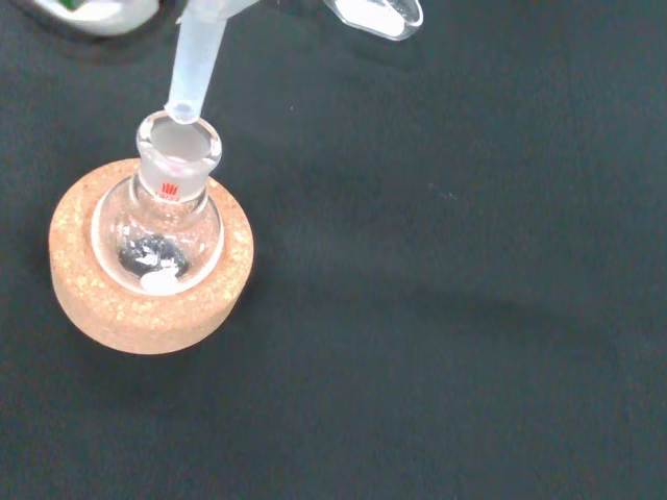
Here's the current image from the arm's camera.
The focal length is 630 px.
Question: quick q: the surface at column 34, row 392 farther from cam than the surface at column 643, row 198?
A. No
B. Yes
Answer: A. No

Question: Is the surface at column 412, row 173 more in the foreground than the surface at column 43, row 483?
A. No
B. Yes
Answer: A. No

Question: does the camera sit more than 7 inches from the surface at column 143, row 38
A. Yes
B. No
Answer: A. Yes

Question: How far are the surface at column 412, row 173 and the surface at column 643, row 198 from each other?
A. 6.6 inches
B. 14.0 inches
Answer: A. 6.6 inches

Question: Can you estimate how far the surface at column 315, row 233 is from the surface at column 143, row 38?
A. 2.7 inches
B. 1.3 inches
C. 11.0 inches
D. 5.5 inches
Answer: D. 5.5 inches

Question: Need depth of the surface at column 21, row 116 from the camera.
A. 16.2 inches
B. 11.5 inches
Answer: B. 11.5 inches

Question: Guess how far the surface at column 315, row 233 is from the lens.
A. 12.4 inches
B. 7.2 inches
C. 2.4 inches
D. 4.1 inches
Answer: A. 12.4 inches

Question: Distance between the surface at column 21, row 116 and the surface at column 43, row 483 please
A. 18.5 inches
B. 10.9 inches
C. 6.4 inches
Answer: C. 6.4 inches

